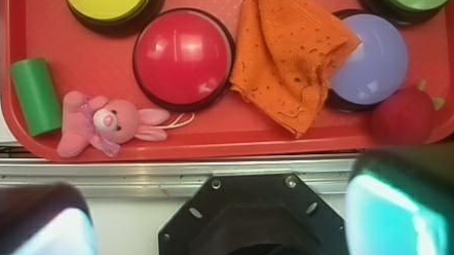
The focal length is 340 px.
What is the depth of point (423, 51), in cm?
29.8
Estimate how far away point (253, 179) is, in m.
0.277
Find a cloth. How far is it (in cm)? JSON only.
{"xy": [293, 44], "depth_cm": 25.7}
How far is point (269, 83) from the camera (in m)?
0.274
